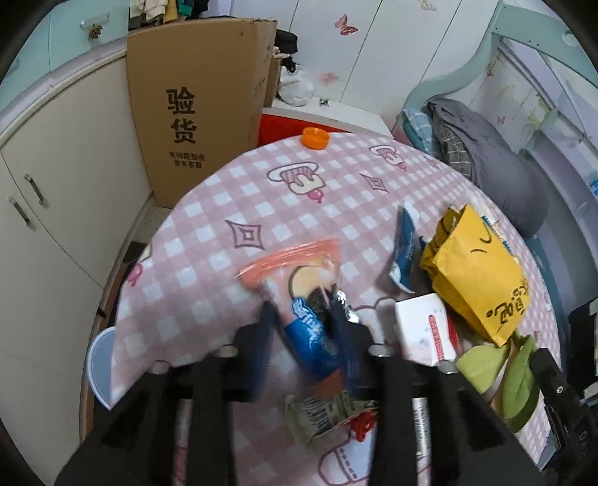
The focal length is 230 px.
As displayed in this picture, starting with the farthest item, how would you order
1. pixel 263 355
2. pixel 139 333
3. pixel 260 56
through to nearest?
pixel 260 56, pixel 139 333, pixel 263 355

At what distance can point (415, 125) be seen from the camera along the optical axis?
3.437 feet

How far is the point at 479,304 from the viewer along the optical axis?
110 mm

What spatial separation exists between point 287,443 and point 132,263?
993mm

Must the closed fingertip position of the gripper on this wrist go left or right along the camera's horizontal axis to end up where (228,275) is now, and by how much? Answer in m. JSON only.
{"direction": "left", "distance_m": 0.044}

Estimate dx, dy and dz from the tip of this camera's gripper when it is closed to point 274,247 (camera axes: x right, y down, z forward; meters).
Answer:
(-0.017, -0.036, 0.022)

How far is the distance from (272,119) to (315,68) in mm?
444

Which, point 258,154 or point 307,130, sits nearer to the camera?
point 258,154

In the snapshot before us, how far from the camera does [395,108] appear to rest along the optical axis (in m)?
1.131

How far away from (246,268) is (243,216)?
4.3 cm

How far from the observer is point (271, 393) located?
10.3cm

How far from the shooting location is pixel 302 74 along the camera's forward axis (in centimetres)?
89.4

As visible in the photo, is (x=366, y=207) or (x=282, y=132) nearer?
(x=366, y=207)

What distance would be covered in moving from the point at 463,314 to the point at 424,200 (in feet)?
0.485

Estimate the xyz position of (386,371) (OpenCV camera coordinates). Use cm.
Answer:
(2.8, 4.1, 6.5)

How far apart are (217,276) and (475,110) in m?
1.730

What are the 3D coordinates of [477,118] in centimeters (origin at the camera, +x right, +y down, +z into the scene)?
(103.1, -76.7, 87.9)

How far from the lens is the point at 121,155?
59.3 centimetres

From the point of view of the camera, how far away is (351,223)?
0.590ft

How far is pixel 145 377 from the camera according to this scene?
5.7 centimetres

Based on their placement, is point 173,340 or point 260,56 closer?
point 173,340

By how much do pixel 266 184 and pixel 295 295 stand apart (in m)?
0.105

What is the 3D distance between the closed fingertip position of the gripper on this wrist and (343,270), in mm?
43

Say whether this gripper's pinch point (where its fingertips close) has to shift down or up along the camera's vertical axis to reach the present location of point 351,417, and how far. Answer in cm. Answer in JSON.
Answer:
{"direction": "down", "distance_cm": 4.0}

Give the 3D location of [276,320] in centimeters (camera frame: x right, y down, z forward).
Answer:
(-1.3, 3.8, 11.9)

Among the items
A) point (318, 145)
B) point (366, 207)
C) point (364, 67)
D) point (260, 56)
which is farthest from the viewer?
point (364, 67)

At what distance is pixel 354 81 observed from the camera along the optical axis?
1027 mm
